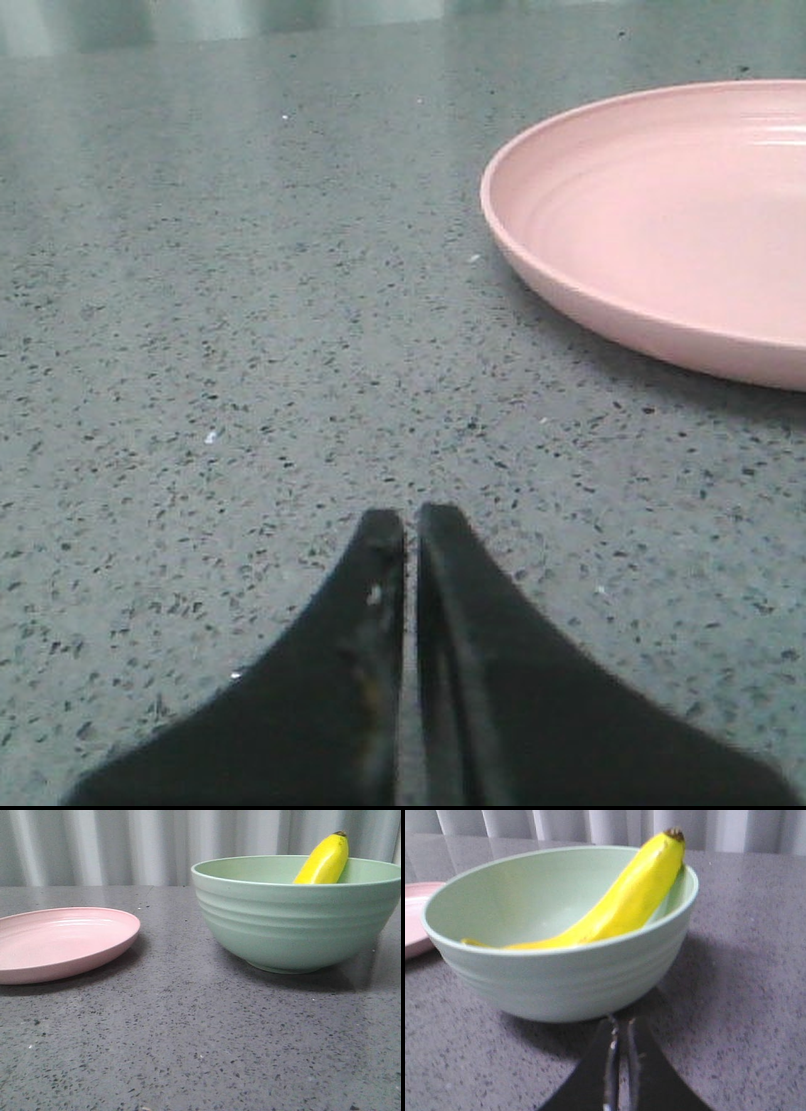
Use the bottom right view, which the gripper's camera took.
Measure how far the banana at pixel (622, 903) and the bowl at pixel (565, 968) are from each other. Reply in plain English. A straight line from the banana at pixel (622, 903) to the bowl at pixel (565, 968) would be 10.8 cm long.
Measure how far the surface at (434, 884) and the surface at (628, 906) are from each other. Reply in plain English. A straight line from the surface at (434, 884) to the surface at (628, 906) would be 34.1 cm long.
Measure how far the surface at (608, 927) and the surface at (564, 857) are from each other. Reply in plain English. A straight line from the surface at (608, 927) to the surface at (564, 857) would be 10.6 cm long.
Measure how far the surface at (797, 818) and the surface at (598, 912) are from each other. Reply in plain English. A straight line from the surface at (797, 818) to the surface at (598, 912) would be 45.2 cm long.
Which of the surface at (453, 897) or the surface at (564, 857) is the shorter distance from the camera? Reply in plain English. From the camera's viewpoint, the closer of the surface at (453, 897) and the surface at (564, 857) is the surface at (453, 897).
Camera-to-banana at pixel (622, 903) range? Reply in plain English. The camera is separated from the banana at pixel (622, 903) by 27.9 cm.
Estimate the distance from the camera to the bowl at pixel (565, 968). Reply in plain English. Along the camera's viewing axis, the bowl at pixel (565, 968) is 19.0 cm out.
